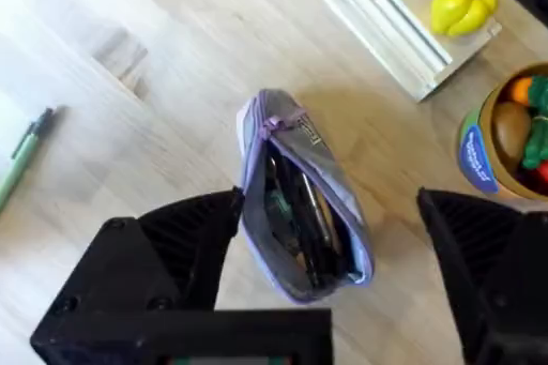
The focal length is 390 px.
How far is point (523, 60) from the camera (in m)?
0.49
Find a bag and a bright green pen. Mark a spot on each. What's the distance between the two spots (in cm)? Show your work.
Bag: pixel (280, 138), depth ≈ 34.4 cm
Bright green pen: pixel (28, 145), depth ≈ 41.3 cm
Offset in the image plane ≈ 27.5 cm
Depth offset = 41.3 − 34.4 = 6.9 cm
Distance = √(offset in the image plane² + depth offset²) = √(27.5² + 6.9²) = 28.4 cm
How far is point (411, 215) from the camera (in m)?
0.45
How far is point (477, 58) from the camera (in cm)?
48.8
